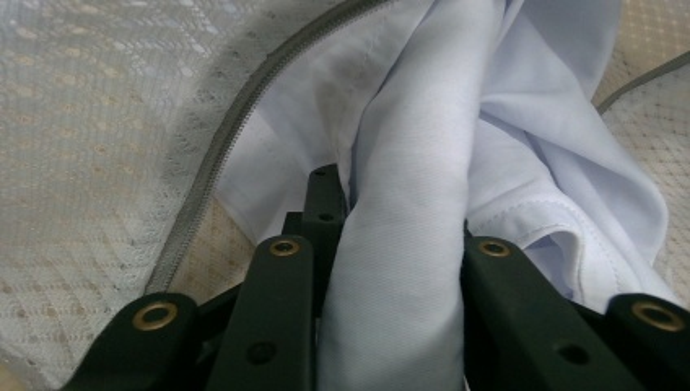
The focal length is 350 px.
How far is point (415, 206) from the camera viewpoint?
0.225 feet

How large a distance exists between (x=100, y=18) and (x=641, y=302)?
184mm

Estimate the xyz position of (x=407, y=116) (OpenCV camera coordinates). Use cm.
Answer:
(1.3, -1.7, 7.5)

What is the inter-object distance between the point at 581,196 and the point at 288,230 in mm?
120

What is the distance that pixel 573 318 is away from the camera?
0.179 ft

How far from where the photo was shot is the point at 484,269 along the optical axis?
66 millimetres

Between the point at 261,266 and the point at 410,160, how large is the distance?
36 millimetres

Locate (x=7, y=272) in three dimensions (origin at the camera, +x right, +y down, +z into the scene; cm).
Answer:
(-9.4, 2.1, 9.7)

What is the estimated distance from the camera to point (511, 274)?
0.214 feet

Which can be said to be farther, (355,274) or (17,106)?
(17,106)

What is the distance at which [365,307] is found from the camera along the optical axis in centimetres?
6.4

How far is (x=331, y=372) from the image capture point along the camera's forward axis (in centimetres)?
6.3

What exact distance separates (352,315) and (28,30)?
153 mm

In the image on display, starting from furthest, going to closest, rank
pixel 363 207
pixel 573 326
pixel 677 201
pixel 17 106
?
pixel 677 201
pixel 17 106
pixel 363 207
pixel 573 326

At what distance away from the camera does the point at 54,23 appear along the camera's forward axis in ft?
0.423

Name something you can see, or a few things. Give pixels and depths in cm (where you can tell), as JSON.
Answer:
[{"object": "garment", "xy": [407, 245], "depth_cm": 6.6}, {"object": "grey zipper", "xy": [220, 163]}]

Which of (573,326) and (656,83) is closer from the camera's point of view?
(573,326)

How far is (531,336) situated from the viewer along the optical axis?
5.1 cm
